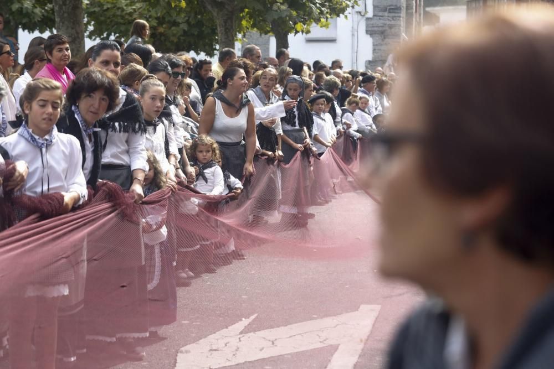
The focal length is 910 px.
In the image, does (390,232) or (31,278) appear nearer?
(390,232)

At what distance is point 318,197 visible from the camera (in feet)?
33.7

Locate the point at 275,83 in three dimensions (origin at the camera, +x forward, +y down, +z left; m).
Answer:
(10.26, -1.14, 0.02)

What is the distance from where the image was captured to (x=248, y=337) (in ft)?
18.7

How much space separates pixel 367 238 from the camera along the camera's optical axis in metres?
8.89

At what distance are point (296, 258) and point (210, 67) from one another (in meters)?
4.01

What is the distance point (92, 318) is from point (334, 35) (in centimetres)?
4206

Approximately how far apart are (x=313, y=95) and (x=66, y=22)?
4.04 metres

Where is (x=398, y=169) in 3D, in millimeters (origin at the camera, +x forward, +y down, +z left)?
(1074, -18, -142)

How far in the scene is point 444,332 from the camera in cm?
126

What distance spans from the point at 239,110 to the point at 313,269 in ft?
6.18

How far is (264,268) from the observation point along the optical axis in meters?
7.16

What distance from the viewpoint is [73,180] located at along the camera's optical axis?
4699mm

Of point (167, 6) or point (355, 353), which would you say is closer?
point (355, 353)

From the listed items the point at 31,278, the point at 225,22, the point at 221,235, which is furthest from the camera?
the point at 225,22

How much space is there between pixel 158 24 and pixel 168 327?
1770cm

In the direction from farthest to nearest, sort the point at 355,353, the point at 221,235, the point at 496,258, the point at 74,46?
the point at 74,46
the point at 221,235
the point at 355,353
the point at 496,258

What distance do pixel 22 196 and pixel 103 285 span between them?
784 millimetres

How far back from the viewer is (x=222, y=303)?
257 inches

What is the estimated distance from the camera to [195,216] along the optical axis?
6262 millimetres

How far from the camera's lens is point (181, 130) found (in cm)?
786

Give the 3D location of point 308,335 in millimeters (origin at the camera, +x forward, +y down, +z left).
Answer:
(5762, 954, -198)

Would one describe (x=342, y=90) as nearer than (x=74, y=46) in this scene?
No
